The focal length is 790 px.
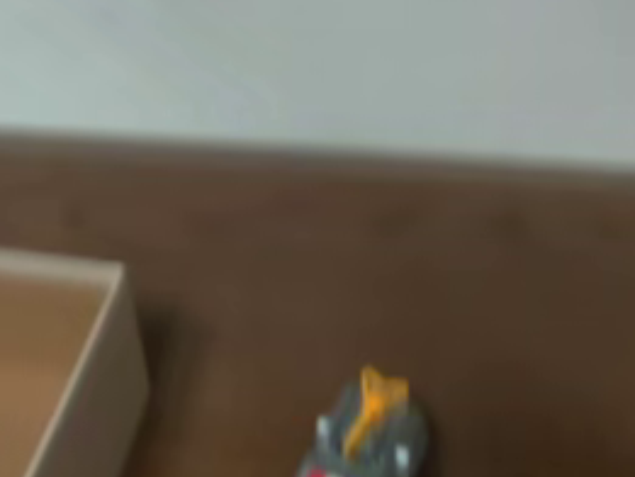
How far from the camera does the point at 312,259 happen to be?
55.5 cm

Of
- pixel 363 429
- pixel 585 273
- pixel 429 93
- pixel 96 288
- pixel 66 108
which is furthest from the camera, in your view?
pixel 66 108

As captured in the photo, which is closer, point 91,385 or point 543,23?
point 91,385

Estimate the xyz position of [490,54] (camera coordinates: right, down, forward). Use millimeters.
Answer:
(129, -137, 594)

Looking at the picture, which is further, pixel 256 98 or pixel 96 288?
pixel 256 98

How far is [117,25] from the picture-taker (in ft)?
2.002

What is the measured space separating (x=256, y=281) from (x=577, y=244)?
0.749ft

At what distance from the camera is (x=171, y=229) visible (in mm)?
582

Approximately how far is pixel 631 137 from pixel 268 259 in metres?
0.305

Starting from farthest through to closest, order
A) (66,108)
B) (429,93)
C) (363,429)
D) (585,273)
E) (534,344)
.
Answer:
(66,108), (429,93), (585,273), (534,344), (363,429)

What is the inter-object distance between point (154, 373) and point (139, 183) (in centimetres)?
19.2

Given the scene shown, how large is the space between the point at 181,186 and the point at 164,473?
0.254 metres

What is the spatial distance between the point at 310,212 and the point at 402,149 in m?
0.114

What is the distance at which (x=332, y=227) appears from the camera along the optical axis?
581 mm

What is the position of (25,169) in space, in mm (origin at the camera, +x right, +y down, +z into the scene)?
(-240, -57, 637)

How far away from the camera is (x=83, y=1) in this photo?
598mm

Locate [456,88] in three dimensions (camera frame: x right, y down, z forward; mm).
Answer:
(107, -116, 617)

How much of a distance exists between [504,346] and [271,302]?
152 mm

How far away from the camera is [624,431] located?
1.486 ft

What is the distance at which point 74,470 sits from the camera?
0.365m

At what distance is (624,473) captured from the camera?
434 millimetres

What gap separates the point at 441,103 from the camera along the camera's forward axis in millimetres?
629
